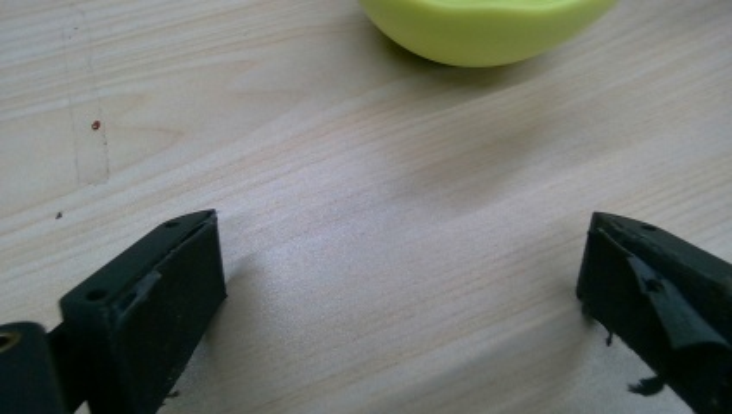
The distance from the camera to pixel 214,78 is 13.2 centimeters.
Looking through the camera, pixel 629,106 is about 12.5 centimeters away.
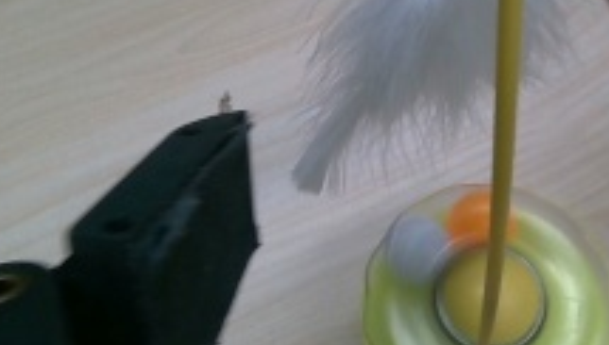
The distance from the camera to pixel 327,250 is 26.9 centimeters.
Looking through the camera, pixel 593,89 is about 28.2 centimeters away.
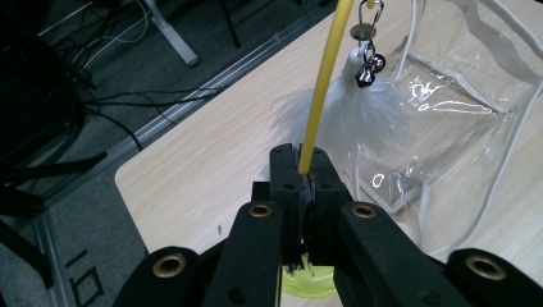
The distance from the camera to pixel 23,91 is 118.5 centimeters.
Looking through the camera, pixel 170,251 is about 6.2 centimeters away.
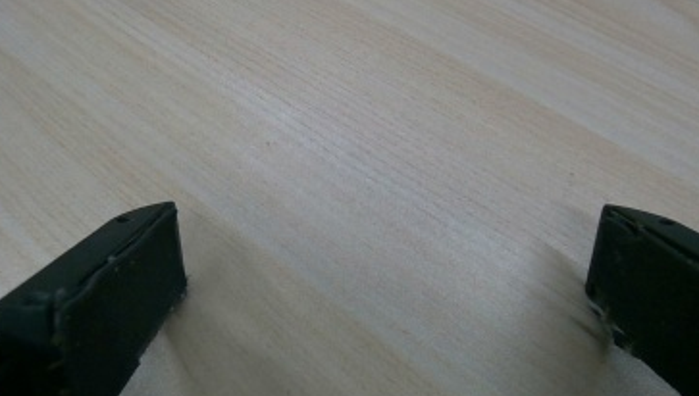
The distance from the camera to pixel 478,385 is 9.1 centimeters.
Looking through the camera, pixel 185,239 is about 10.5 centimeters away.
